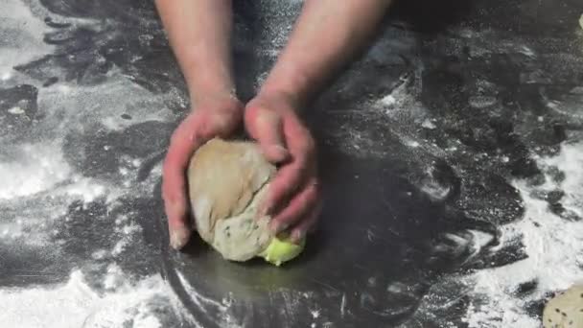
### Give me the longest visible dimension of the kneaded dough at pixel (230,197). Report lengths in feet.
Approximately 0.5 feet.

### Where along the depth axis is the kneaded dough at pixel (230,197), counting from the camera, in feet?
Approximately 4.5 feet.

